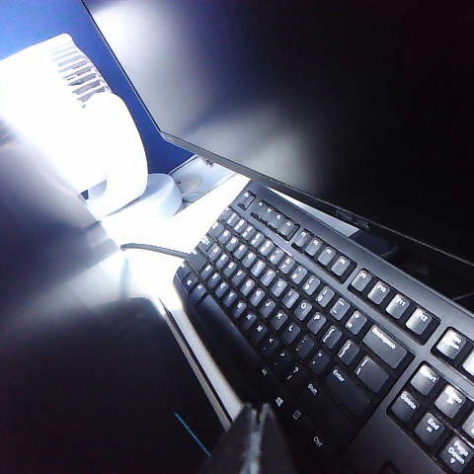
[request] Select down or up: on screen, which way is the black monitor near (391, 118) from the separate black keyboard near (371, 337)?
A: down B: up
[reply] B
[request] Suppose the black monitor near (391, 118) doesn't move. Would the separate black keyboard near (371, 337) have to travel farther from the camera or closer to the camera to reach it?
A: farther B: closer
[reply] B
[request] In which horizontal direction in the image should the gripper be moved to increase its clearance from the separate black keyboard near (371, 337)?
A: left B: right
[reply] A
